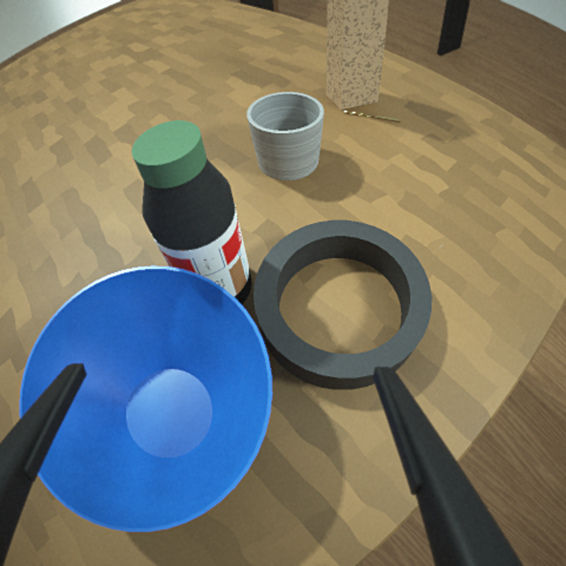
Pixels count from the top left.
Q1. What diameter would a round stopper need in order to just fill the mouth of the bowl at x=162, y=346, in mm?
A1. 124 millimetres

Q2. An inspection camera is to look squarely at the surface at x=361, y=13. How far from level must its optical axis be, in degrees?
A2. 0 deg

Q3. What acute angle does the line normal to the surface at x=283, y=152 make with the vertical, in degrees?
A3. 86 deg

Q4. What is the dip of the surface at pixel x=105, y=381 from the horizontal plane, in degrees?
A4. 51 deg

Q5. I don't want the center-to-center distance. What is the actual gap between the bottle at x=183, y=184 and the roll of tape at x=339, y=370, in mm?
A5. 7 millimetres

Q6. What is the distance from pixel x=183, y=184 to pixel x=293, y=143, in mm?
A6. 129 millimetres

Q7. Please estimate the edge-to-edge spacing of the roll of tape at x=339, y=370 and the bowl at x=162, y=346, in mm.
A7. 19 millimetres

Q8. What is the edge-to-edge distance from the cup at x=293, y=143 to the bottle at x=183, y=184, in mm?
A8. 76 millimetres

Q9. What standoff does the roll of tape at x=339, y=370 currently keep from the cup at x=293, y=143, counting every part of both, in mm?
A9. 64 millimetres

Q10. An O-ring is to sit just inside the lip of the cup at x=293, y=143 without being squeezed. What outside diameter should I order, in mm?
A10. 51 millimetres

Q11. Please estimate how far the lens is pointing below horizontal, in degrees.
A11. 59 deg

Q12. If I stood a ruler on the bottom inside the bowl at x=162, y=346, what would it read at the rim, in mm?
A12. 54 millimetres

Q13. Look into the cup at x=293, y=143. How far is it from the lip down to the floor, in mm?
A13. 46 millimetres

